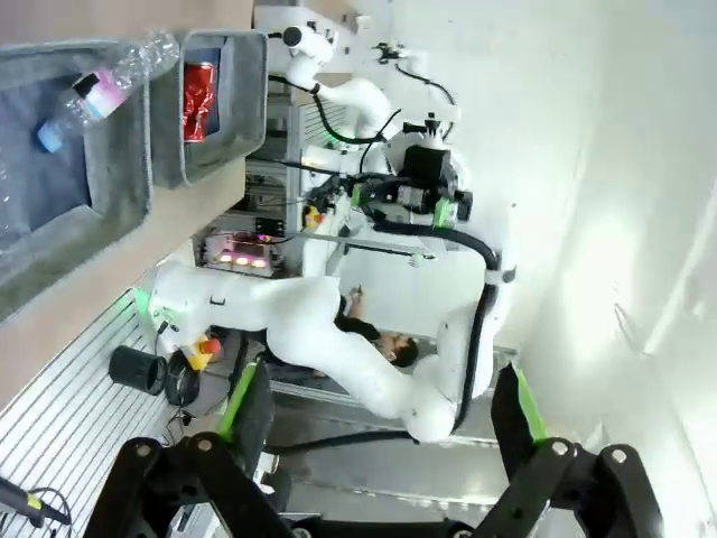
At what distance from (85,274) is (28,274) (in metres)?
0.114

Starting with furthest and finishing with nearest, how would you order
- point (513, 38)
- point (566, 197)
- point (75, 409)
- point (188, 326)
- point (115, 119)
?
point (566, 197)
point (513, 38)
point (188, 326)
point (75, 409)
point (115, 119)

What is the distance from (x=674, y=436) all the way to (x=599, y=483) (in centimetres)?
211.9

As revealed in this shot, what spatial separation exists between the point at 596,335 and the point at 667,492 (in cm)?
127.5

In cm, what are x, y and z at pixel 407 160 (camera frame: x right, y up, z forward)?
(5.7, 14.6, 50.7)

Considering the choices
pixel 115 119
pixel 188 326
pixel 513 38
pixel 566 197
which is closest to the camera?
pixel 115 119

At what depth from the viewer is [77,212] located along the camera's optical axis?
39.3cm

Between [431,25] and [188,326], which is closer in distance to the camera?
[188,326]

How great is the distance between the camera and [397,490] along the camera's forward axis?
266.8cm

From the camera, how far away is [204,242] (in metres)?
2.381

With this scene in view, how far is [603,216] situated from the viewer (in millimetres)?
2563

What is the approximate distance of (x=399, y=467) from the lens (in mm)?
2854

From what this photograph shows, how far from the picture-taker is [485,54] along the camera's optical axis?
2.714 m

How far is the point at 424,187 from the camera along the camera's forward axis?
48.1cm

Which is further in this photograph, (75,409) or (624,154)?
(624,154)

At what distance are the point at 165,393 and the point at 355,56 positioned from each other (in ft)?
7.982

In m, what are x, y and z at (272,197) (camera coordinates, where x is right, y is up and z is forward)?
(-0.463, 0.396, 2.042)

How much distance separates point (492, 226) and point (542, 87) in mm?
2779

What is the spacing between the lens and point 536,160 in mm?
3023

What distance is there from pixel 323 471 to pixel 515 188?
2713 mm

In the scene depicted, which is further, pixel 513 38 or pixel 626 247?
pixel 513 38

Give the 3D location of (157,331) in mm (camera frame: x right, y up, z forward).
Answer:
(-446, -123, 803)

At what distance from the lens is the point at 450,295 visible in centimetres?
365.5
